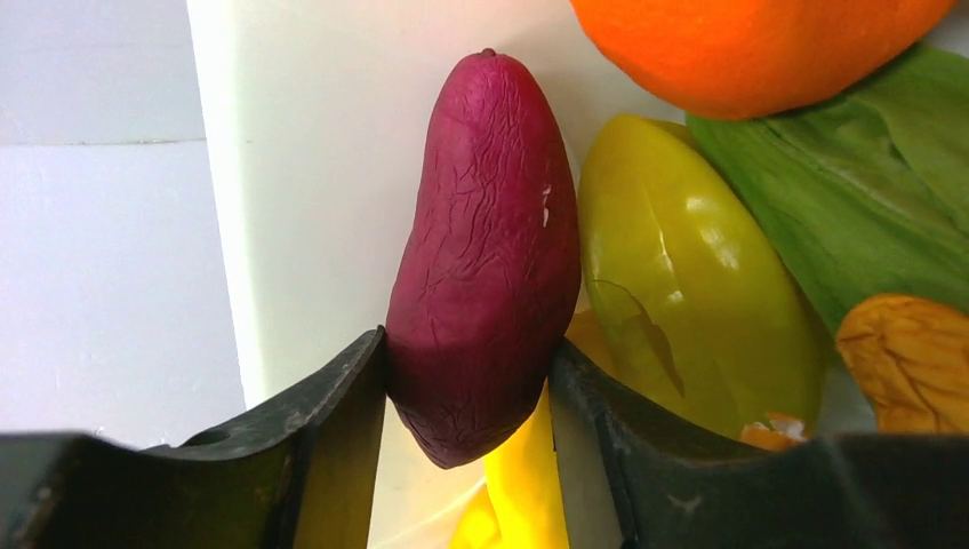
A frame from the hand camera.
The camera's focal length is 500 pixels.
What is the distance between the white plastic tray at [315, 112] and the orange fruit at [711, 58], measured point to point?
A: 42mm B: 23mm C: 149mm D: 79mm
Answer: D
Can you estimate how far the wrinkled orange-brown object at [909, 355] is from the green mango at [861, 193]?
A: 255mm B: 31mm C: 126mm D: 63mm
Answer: B
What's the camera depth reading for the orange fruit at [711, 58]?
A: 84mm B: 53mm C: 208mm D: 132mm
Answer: A
